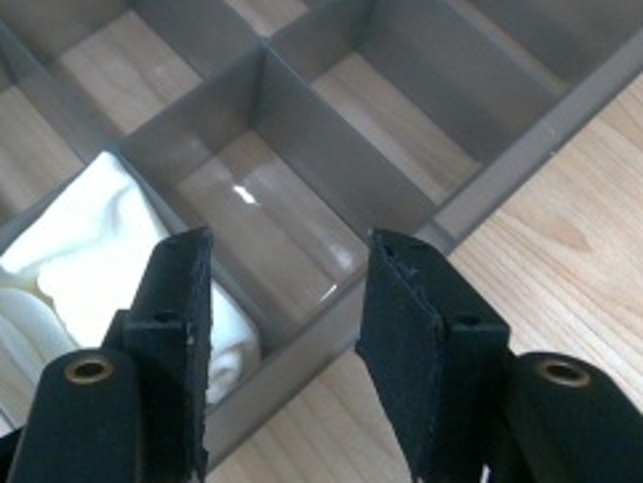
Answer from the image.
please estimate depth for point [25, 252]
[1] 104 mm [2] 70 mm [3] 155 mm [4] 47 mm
[3]

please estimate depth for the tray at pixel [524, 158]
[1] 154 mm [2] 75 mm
[1]

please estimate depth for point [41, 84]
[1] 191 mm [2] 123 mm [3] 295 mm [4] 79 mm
[1]

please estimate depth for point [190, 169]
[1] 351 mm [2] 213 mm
[2]

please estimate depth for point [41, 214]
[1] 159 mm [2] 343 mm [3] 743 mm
[1]

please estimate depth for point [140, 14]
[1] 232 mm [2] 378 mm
[1]

